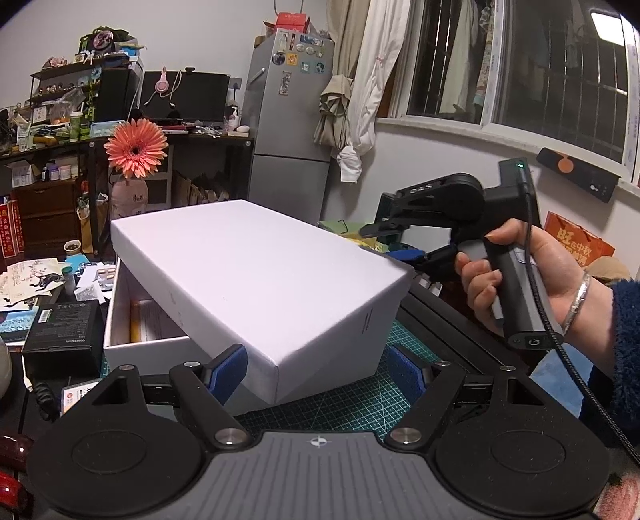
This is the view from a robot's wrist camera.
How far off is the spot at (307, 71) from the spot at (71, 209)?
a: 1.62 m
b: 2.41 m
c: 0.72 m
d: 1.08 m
a: 1.62 m
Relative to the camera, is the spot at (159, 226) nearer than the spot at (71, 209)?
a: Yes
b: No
a: Yes
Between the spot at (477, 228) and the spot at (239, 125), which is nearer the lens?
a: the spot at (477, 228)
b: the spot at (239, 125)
a: the spot at (477, 228)
